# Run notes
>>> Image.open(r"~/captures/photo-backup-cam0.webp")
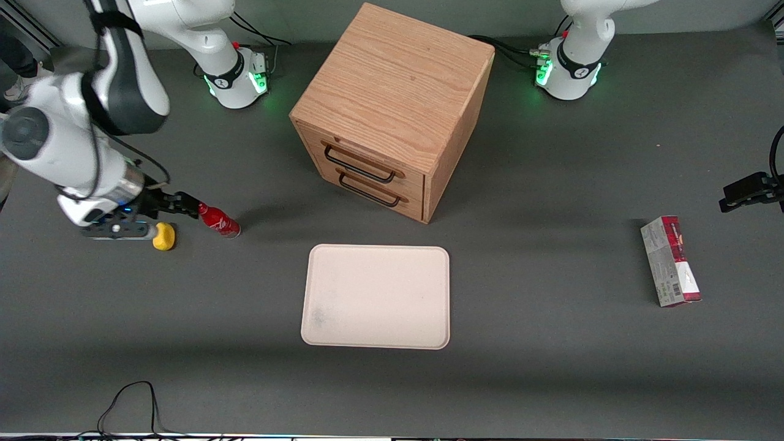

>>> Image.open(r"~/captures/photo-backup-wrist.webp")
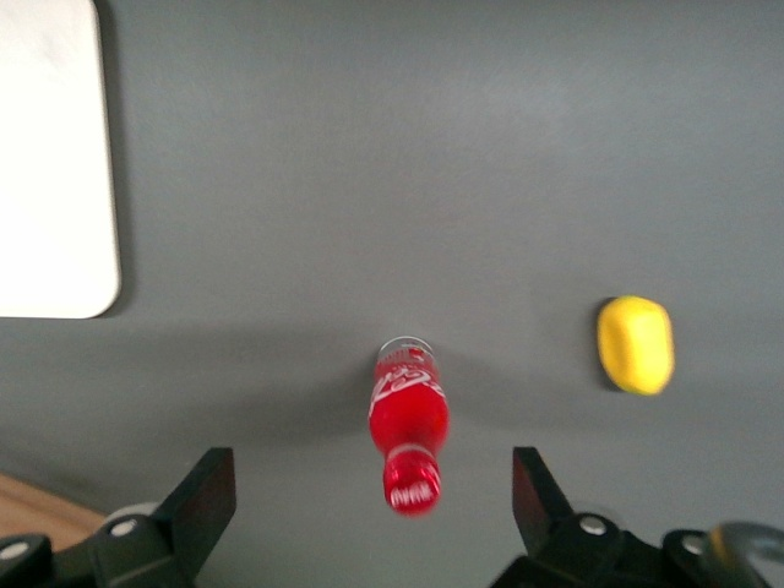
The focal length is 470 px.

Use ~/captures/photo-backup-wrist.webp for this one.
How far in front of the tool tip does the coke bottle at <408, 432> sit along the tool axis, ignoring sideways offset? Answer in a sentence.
The gripper's remaining advance to be level with the coke bottle at <408, 432> is 89 millimeters.
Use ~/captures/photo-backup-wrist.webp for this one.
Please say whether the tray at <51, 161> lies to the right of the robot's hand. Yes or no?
No.
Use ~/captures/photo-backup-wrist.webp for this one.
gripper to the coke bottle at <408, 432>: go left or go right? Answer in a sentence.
Compared with the jaws, the coke bottle at <408, 432> is off to the right.
